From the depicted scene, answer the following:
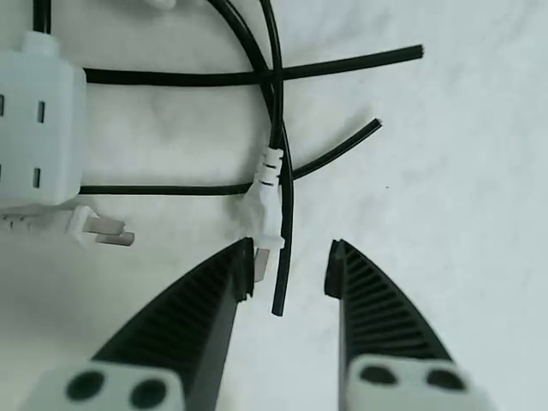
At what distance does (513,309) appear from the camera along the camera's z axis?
186 mm

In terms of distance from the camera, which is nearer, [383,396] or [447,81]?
[383,396]

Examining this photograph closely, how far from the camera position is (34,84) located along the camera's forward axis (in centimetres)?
12.5

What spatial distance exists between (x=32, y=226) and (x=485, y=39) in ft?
0.64

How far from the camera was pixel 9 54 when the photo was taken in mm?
123

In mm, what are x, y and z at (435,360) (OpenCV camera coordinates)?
(32, 32, 81)

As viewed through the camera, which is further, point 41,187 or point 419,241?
point 419,241

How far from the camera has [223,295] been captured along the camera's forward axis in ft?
0.35

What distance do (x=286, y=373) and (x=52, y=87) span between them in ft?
0.53

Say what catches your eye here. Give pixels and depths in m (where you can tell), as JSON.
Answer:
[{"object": "black cord", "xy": [282, 274]}, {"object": "table", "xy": [462, 171], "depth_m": 0.161}, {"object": "white socket block", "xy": [34, 128], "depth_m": 0.127}]

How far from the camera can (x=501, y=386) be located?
0.665 feet

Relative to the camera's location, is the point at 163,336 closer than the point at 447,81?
Yes

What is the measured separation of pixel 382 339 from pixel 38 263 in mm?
158

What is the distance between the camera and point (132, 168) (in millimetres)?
159

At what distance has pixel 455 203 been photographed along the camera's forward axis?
16.6 centimetres

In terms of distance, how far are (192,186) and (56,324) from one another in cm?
9.9

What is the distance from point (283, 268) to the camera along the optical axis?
0.548 ft

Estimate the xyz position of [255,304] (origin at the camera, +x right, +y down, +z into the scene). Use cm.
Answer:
(-1.3, 4.7, 18.3)
